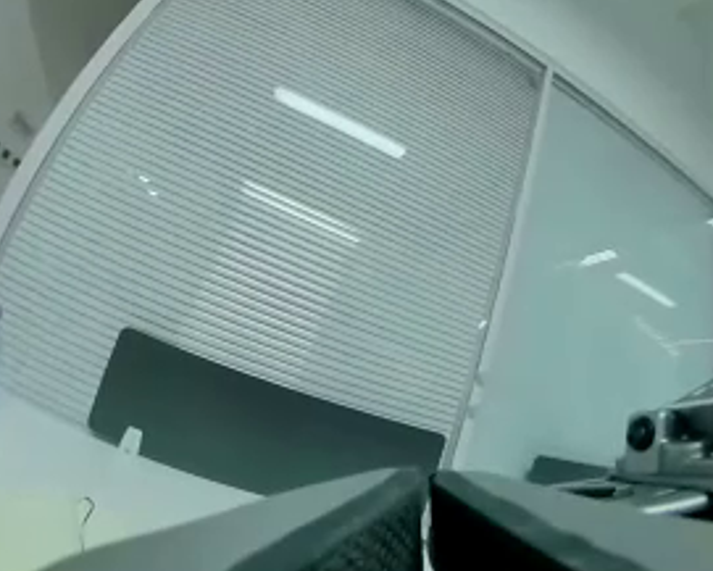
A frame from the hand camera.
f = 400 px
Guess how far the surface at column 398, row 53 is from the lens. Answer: 114.4 cm
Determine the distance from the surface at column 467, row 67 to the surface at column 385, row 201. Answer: 61.9 cm
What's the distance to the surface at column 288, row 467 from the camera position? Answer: 84.9 cm
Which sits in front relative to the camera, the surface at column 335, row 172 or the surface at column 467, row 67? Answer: the surface at column 335, row 172
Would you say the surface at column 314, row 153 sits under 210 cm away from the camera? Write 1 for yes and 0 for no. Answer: 1
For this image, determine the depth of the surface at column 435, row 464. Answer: 92.9 cm
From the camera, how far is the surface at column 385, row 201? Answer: 104.9 cm
